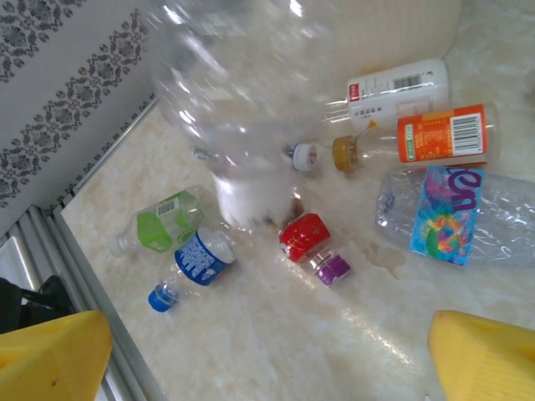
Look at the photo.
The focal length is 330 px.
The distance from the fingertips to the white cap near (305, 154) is 31 cm.
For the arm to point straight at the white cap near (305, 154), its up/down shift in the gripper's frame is 4 cm down.
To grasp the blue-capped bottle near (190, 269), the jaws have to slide left.
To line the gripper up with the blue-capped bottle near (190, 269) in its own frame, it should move 9 cm left and 15 cm down.
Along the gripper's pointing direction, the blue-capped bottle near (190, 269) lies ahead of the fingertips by 23 cm.
